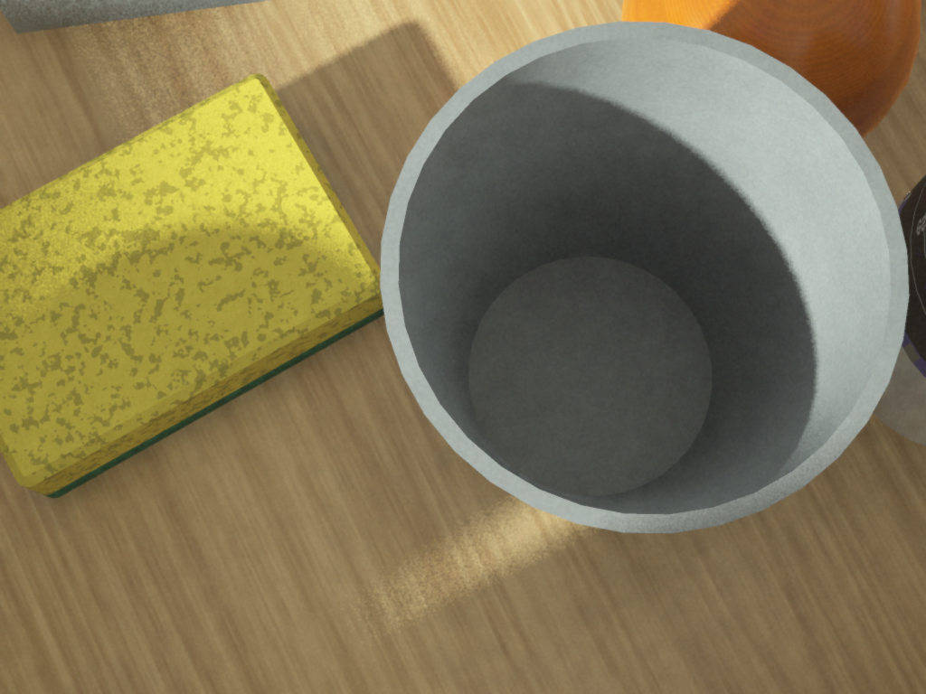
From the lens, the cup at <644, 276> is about 13.5 inches away.
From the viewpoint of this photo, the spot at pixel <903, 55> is 12.2 inches away.
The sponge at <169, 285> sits 12.5 inches from the camera.
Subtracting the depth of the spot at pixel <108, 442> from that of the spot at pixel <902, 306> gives -2.7 inches.
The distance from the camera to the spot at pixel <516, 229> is 12.4 inches.
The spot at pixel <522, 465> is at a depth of 13.1 inches.
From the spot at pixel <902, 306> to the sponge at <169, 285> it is 6.0 inches.
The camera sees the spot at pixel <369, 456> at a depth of 13.3 inches.
